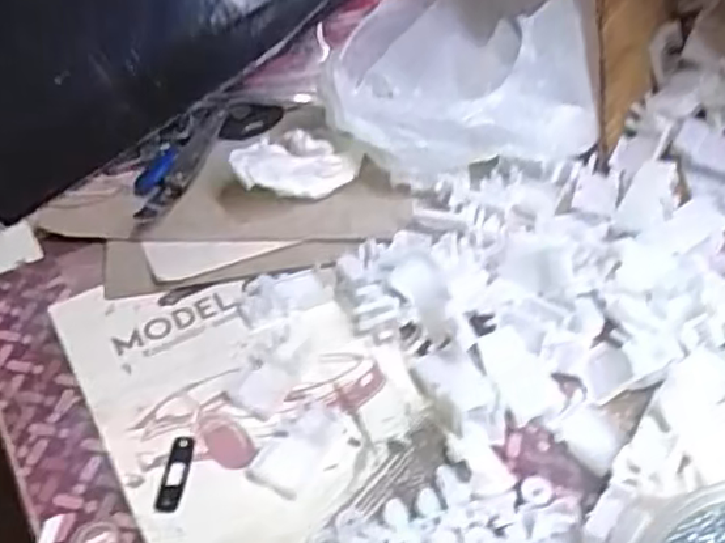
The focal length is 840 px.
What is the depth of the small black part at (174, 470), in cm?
36.3
